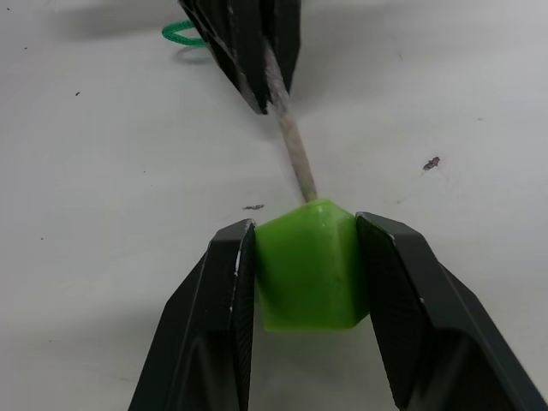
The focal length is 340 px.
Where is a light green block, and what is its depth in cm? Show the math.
Position in the image: (308, 265)
Edges: (300, 207), (319, 330)
Size in pixels = √((319 − 300)² + (330 − 207)²) = 124 px
Real size ≈ 3.0 cm
Depth = focal length × real size / size in pixels = 340 × 3.0 / 124 = 8.2 cm
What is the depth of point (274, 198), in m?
0.11
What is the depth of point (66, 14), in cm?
14.1
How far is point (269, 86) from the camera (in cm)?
9.7
